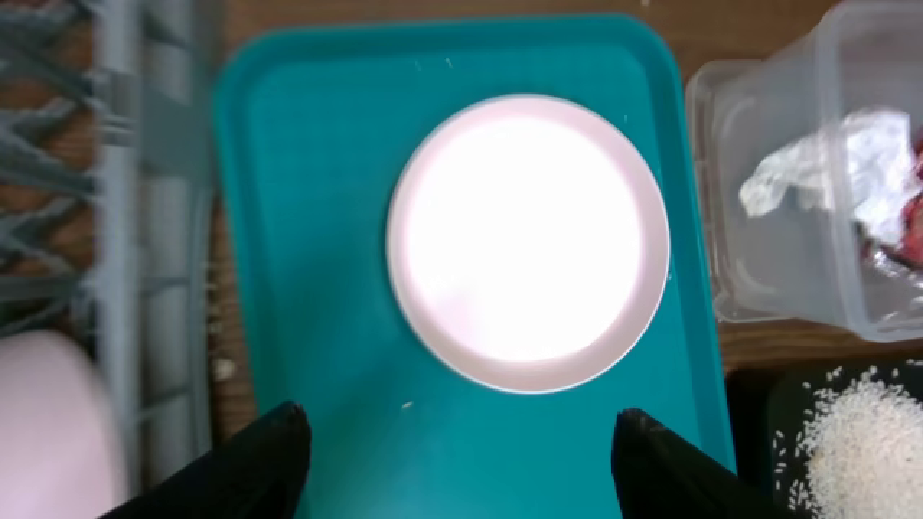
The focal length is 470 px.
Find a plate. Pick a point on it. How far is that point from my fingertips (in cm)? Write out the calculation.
Where the fingertips would meet: at (457, 426), depth ≈ 9.5 cm
Plate: at (527, 241), depth ≈ 30.6 cm
Ahead = object depth − fingertip depth = 30.6 − 9.5 = 21.1 cm
Right of the fingertips ≈ 4.3 cm
Down from the fingertips ≈ -4.6 cm
Distance = √(ahead² + right² + down²) = √(21.1² + 4.3² + (-4.6)²) = 22.0 cm
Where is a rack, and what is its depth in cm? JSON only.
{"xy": [165, 289], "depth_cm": 22.1}
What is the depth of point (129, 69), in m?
0.19
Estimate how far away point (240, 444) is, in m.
0.07
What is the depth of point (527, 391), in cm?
29.2
